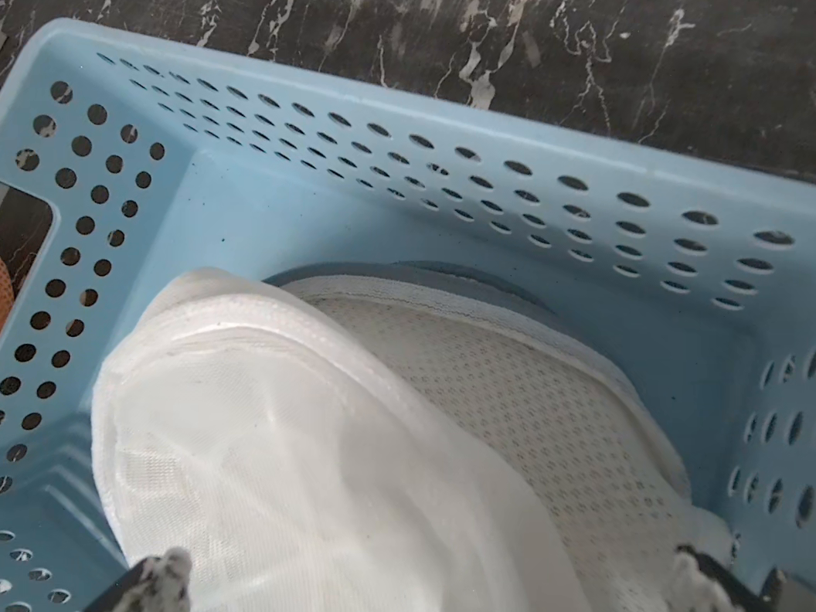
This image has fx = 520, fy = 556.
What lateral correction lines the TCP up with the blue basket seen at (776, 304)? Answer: 9.4 cm right
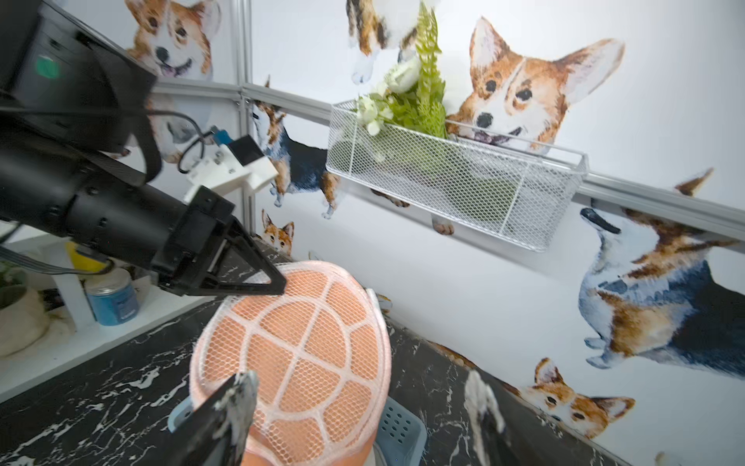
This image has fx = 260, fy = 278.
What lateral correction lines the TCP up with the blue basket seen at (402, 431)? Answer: 6.2 cm right
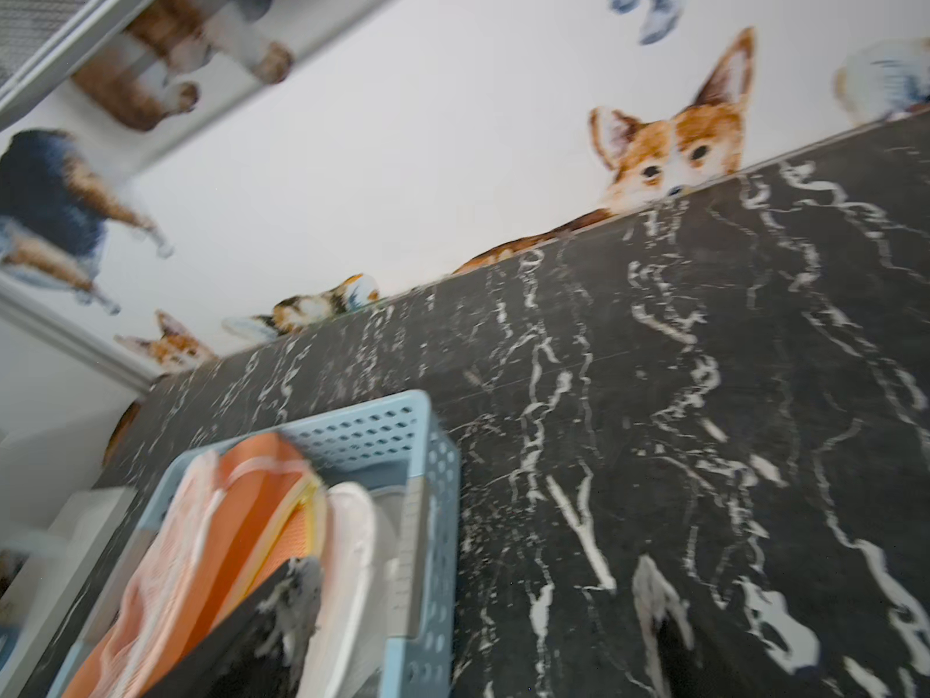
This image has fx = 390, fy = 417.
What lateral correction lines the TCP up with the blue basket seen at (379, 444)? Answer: 9.0 cm left
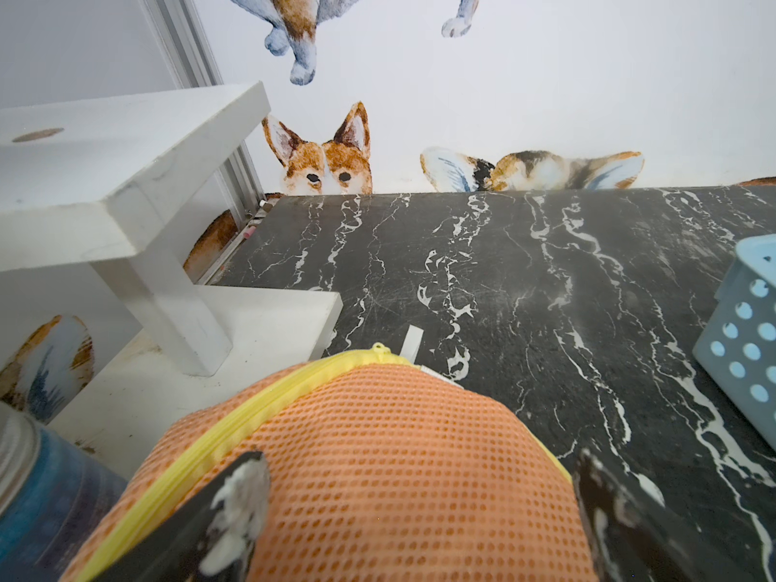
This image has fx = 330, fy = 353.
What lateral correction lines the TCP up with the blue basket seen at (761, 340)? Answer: 17.8 cm right
